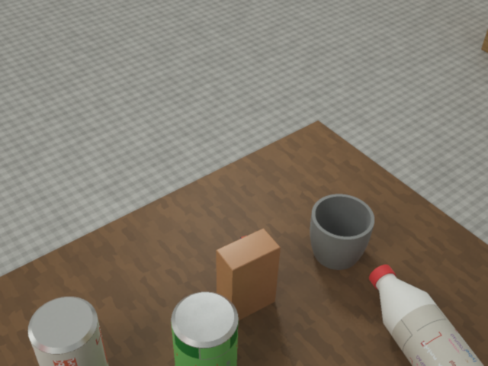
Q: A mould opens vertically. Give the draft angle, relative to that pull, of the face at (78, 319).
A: ~90°.
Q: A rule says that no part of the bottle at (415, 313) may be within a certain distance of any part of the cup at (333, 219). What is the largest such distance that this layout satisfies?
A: ~3.4 centimetres.
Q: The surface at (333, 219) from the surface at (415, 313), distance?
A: ~18.9 centimetres.
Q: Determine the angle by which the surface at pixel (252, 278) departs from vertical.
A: ~0°.
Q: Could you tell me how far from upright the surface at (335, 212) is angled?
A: ~4°.
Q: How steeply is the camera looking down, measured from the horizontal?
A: ~43°.
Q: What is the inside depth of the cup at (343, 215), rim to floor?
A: ~6.5 centimetres.
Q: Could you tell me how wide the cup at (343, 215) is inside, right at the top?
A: ~7.0 centimetres.
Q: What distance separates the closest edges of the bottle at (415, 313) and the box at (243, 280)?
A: ~11.6 centimetres.
